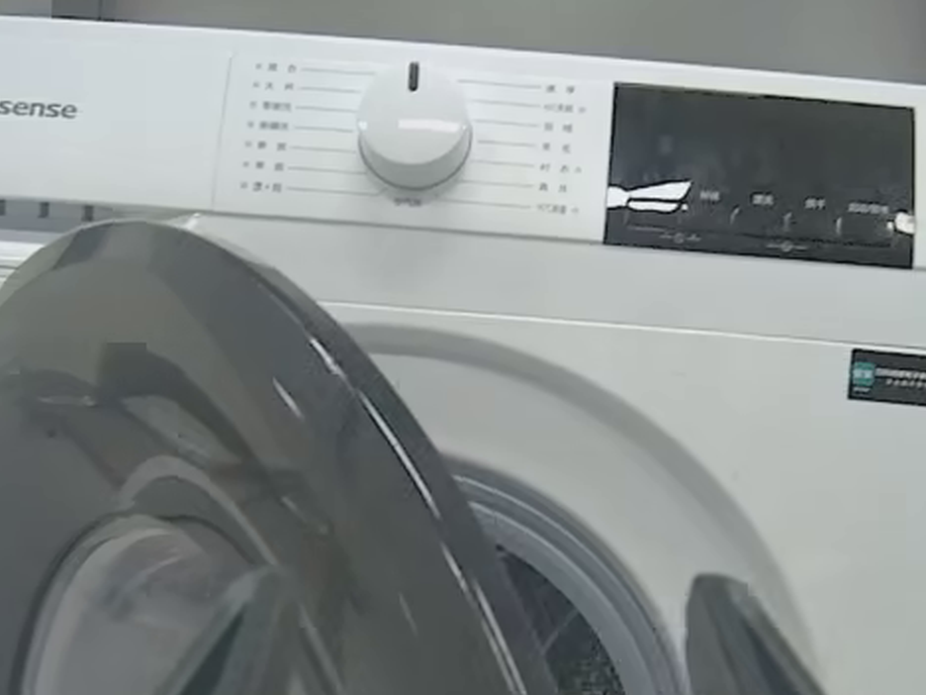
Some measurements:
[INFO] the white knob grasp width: 5.3 centimetres
